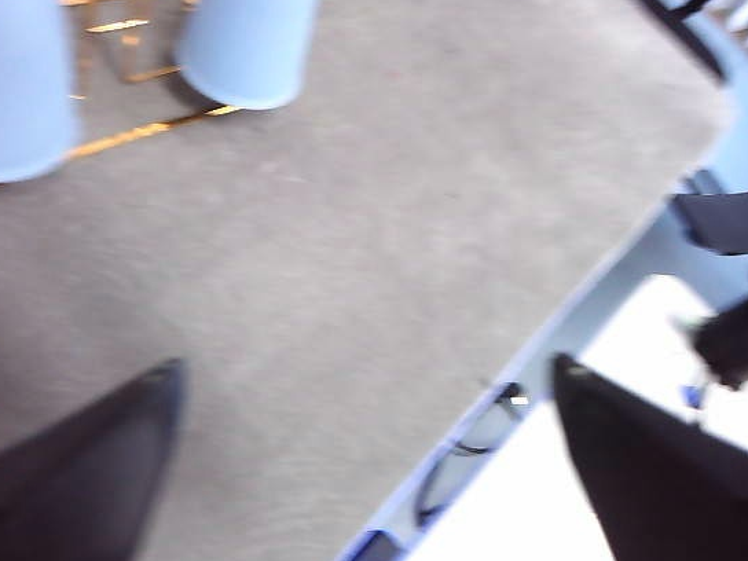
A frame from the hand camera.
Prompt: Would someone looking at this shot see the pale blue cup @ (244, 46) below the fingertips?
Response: No

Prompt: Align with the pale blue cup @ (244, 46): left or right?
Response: Left

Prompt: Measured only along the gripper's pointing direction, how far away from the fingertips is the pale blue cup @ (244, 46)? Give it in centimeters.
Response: Around 28.2 cm

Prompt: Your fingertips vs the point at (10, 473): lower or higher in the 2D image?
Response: Higher

